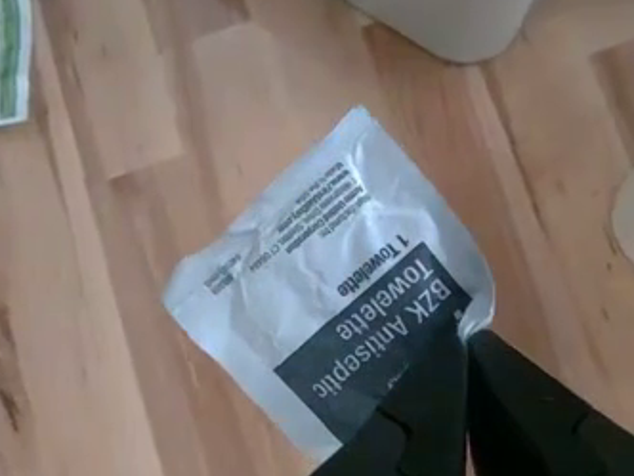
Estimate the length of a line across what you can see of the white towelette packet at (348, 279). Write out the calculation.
Actual size: about 5.2 cm
Endpoints: (237, 379), (441, 197)
Size in the image = sqrt((441 - 237)^2 + (379 - 197)^2) = 273 px
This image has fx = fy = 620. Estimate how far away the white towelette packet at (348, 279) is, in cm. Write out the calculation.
Depth = focal length * actual size / size in the image = 620 * 5.2 / 273 = 11.8 cm
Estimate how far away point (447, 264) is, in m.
0.12
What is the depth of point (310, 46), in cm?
27.0
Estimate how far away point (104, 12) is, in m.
0.27
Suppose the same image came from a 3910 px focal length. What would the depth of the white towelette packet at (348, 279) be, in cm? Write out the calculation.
Depth = focal length * actual size / size in the image = 3910 * 5.2 / 273 = 74.5 cm
